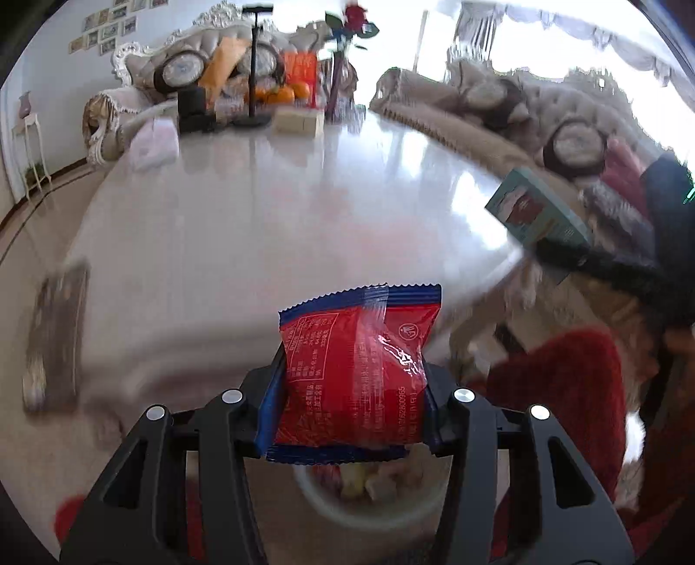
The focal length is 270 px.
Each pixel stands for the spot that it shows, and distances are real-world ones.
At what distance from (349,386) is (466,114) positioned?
68.10 inches

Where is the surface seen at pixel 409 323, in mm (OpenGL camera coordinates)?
(23, -15, -94)

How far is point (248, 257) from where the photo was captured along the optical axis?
0.682 ft

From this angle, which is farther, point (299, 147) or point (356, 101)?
point (356, 101)

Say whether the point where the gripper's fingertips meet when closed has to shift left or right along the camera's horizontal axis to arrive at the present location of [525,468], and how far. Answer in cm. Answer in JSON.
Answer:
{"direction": "right", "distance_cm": 4.8}

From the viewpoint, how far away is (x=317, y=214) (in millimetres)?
265

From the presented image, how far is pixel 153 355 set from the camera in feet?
0.449

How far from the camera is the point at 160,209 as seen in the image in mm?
248

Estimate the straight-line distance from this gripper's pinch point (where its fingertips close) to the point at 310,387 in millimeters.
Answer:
50

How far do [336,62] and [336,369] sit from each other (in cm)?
71.1

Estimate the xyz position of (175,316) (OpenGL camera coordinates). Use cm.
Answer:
(-12.0, -2.4, -15.8)

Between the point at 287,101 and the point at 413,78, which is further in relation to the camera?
the point at 413,78

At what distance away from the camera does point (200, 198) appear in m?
0.268

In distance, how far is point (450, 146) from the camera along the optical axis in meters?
0.960

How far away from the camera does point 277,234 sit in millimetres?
234

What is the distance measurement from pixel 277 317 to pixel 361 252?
9.5 centimetres

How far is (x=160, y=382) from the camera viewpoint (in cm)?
13.5

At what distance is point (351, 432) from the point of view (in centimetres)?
7.6

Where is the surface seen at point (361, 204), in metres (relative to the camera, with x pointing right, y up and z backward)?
(0.016, 0.086, -0.290)

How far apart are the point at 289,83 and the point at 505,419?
3.204 ft

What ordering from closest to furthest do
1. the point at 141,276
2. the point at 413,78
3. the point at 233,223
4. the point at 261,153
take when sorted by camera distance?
the point at 141,276 → the point at 233,223 → the point at 261,153 → the point at 413,78

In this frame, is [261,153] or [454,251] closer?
[454,251]

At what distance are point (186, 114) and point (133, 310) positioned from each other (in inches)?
22.74

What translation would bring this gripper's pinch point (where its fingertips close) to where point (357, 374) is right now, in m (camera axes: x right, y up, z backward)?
(0.004, 0.005, 0.049)

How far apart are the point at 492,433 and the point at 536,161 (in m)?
1.457

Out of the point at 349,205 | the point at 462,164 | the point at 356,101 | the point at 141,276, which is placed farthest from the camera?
the point at 356,101

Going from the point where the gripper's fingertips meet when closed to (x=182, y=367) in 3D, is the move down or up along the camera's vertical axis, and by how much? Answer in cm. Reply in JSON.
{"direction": "down", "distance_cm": 2.1}
